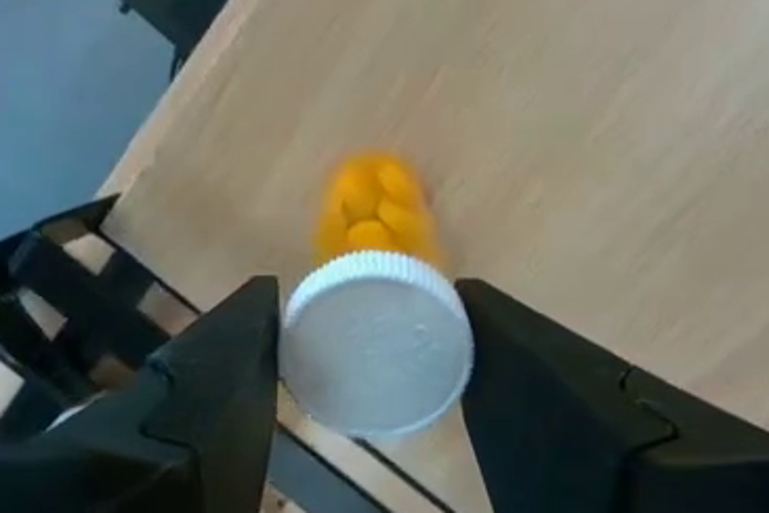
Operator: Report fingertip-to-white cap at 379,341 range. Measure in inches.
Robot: 0.7 inches.
